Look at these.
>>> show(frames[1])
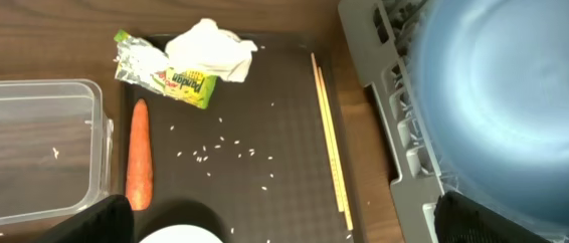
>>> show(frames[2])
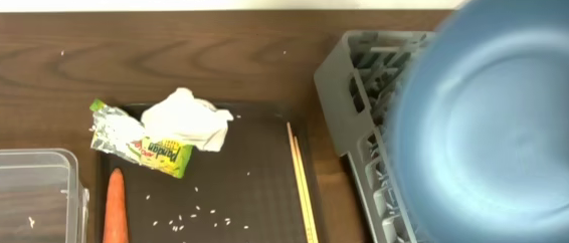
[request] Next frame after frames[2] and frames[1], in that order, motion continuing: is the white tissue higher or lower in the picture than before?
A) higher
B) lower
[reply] A
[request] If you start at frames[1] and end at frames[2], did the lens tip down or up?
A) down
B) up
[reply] B
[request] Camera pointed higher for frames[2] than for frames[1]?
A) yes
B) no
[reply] A
